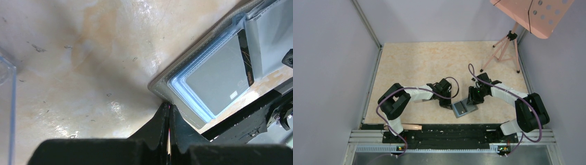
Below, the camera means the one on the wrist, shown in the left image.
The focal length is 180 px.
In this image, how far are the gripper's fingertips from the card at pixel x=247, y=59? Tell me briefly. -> The Euclidean distance from the gripper fingertips to the card at pixel x=247, y=59 is 77 mm.
